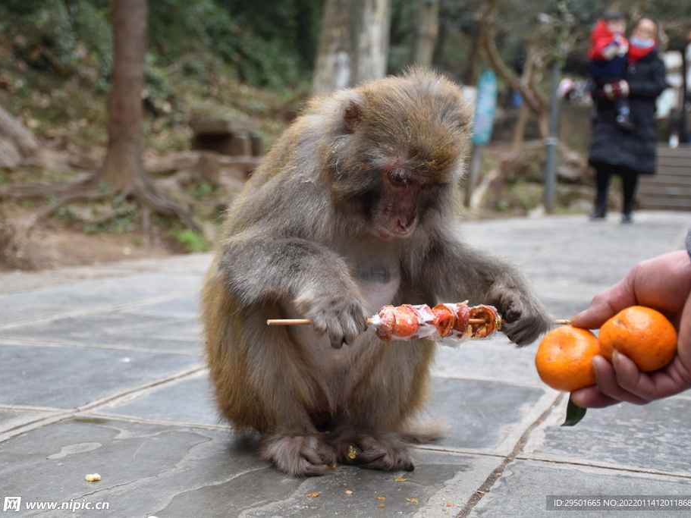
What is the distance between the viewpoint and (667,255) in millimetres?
1885

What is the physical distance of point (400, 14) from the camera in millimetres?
29057

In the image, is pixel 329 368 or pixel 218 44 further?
pixel 218 44

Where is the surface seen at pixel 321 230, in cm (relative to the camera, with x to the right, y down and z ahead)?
(-9, -10, 265)

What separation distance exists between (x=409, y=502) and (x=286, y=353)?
0.66 meters

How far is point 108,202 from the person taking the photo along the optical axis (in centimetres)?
891

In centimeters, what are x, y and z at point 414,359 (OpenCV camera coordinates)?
(25, 36, 266)

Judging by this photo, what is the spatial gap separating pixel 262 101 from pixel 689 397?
1996 centimetres

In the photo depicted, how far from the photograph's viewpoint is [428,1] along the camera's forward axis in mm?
12062

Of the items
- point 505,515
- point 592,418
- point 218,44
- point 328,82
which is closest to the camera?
point 505,515

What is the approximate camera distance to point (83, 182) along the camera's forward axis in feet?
29.8

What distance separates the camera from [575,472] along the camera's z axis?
2.36 m

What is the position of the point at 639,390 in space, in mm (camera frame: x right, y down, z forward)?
(723, 323, 1820)

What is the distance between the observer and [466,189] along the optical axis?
48.7 ft

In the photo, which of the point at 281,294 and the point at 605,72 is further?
the point at 605,72

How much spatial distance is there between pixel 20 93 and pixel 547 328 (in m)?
13.9

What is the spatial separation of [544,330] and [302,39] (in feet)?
85.0

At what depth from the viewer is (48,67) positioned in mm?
15464

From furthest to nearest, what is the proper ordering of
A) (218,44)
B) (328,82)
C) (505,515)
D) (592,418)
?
(218,44)
(328,82)
(592,418)
(505,515)

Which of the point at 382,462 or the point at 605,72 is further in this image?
the point at 605,72

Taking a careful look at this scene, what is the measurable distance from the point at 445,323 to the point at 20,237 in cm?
616

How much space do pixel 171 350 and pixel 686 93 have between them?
24.3 metres

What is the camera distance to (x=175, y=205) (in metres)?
9.11
